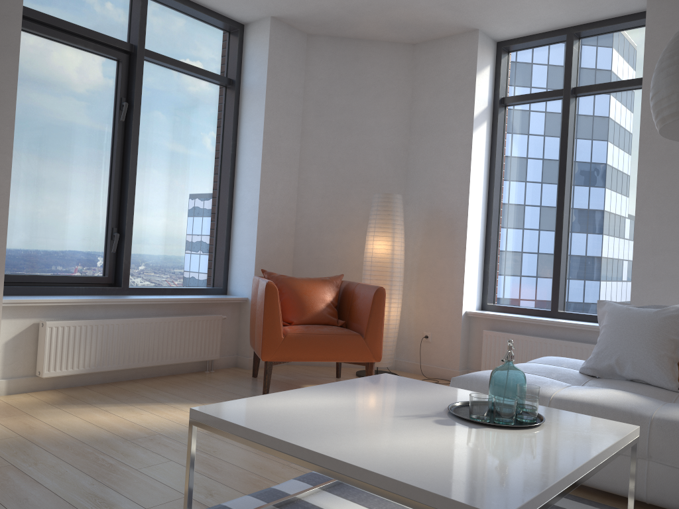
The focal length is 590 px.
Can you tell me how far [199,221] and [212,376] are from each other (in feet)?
4.41

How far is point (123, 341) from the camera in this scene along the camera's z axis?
412 cm

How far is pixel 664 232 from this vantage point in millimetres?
4009

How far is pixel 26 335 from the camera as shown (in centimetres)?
373

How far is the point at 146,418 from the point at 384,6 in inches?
138

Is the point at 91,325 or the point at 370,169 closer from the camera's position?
the point at 91,325

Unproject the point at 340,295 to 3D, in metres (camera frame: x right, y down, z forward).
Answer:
(0.01, 0.33, 4.76)

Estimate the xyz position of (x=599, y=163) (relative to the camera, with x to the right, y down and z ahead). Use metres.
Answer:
(2.10, -0.74, 4.76)

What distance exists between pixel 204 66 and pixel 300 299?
7.39 ft

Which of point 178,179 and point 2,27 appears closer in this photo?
point 2,27

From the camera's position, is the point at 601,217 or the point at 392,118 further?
the point at 392,118

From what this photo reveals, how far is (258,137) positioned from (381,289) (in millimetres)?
1803

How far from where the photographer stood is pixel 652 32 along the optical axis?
411 centimetres

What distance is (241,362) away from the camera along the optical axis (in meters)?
5.00

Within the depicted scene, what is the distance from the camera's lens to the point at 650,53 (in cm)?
412

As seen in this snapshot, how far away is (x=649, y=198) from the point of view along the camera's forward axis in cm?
408

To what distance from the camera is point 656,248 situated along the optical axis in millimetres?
4034

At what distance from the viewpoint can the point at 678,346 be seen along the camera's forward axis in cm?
294

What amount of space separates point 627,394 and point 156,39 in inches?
164

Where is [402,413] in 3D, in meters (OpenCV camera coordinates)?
(0.22, 0.55, 2.02)

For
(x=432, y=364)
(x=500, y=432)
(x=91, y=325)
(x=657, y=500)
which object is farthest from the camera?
(x=432, y=364)

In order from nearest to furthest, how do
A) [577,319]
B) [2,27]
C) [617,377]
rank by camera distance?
1. [617,377]
2. [2,27]
3. [577,319]

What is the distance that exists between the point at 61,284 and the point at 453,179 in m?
3.21
